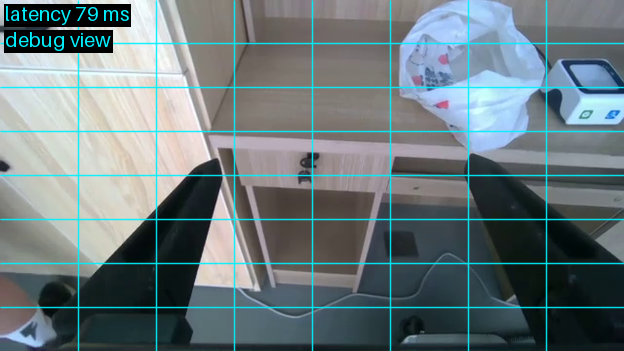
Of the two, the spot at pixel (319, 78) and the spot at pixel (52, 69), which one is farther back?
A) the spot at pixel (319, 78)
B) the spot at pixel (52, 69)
A) the spot at pixel (319, 78)
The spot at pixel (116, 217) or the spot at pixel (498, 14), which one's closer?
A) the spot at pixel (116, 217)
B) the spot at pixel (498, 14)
B) the spot at pixel (498, 14)
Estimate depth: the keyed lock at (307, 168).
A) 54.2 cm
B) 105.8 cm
A) 54.2 cm
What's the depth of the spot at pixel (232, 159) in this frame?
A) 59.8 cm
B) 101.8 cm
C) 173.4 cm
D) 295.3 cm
A) 59.8 cm
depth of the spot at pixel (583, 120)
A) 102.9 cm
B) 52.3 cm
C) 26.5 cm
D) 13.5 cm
B) 52.3 cm
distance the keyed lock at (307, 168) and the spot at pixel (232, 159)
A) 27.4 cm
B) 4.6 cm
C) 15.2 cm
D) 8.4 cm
C) 15.2 cm
